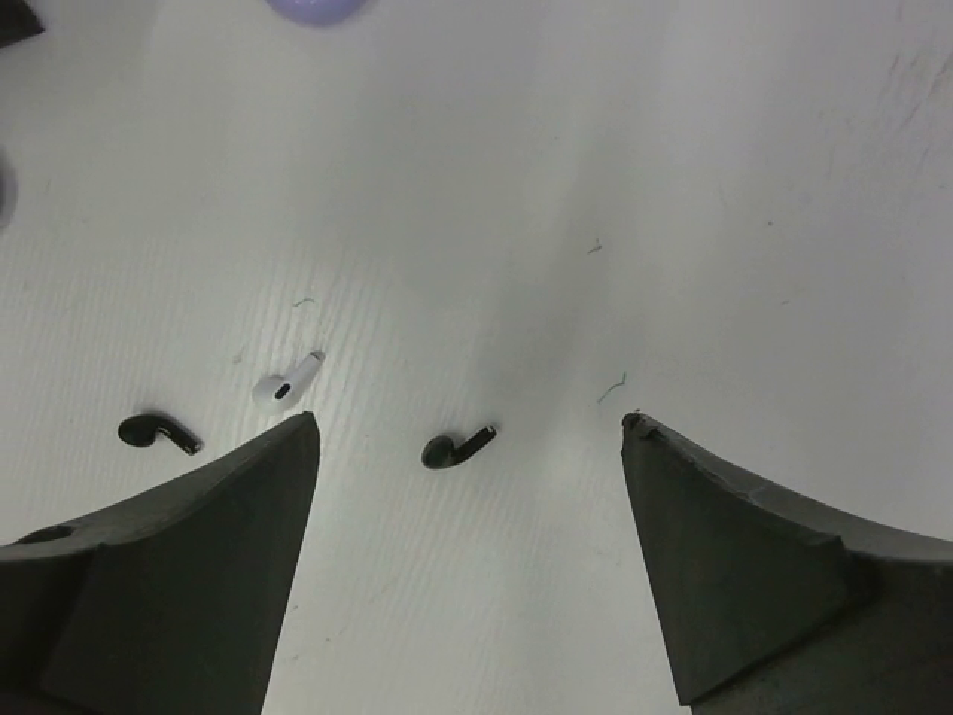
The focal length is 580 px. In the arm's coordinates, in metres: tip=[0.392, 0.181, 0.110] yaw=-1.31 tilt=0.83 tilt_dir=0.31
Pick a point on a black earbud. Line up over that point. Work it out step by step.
Black earbud: at (441, 455)
Going straight down, the gripper lands at: (482, 385)
Gap right in the image ~ -0.017 m
Gap up in the image ~ -0.029 m
Image right, in the arm's axes = (cos(yaw), sin(yaw)) = (cos(-1.31), sin(-1.31)) = (0.258, -0.966)
Image up, in the arm's axes = (-sin(yaw), cos(yaw)) = (0.966, 0.258)
Move = gap right * image right + gap up * image up = -0.017 * (0.258, -0.966) + (-0.029) * (0.966, 0.258) = (-0.032, 0.009) m
Goal = tip + move = (0.392, 0.181) + (-0.032, 0.009) = (0.360, 0.190) m
Distance to move = sqrt((-0.032)**2 + 0.009**2) = 0.033 m
Lined up before the move (within 0.02 m)? 0.033 >= 0.02, so no
